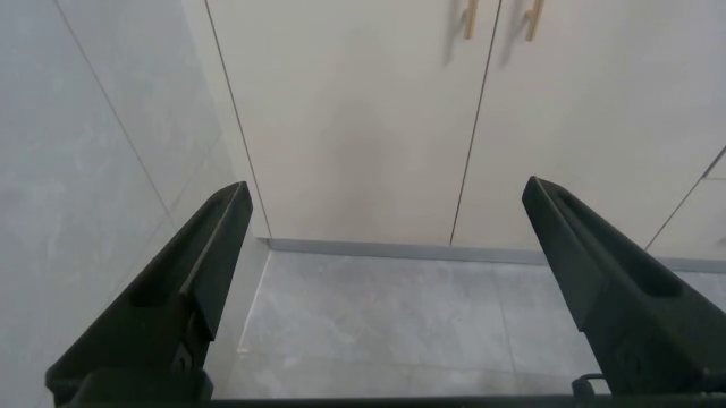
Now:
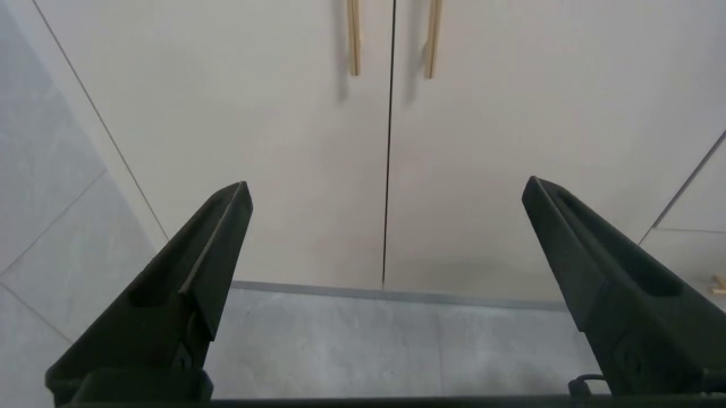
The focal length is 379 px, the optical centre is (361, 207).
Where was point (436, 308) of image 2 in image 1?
[491, 267]
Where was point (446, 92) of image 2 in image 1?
[538, 53]
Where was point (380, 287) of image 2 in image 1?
[448, 242]
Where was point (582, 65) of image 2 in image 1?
[658, 26]
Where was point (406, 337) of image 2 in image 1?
[468, 290]
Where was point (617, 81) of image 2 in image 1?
[686, 39]
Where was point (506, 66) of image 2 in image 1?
[593, 29]
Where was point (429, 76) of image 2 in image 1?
[528, 39]
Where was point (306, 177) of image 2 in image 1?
[402, 134]
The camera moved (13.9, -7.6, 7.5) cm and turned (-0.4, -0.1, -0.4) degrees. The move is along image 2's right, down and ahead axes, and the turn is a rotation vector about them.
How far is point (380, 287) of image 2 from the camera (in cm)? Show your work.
Same point in image 1: (448, 242)
Lens distortion: small
With the camera's turn undone = (448, 242) rotated by (0.4, 0.1, 0.4) degrees = (448, 240)
Shift in x = 448 - 380 = 68 px
Pixels from centre = 448 - 361 = 87 px
Depth = (focal length · move right - pixels from centre · move ahead) / shift = (379 · 13.9 - 87 · 7.5) / 68 = (5268.1 - 652.5) / 68 = 4615.6 / 68 = 67.9 cm
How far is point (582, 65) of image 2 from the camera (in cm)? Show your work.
Same point in image 1: (658, 26)
Lens distortion: small
With the camera's turn undone = (658, 26) rotated by (0.4, 0.1, 0.4) degrees = (661, 25)
Shift in x = 661 - 582 = 79 px
Pixels from centre = 661 - 361 = 300 px
Depth = (focal length · move right - pixels from centre · move ahead) / shift = (379 · 13.9 - 300 · 7.5) / 79 = (5268.1 - 2250) / 79 = 3018.1 / 79 = 38.2 cm
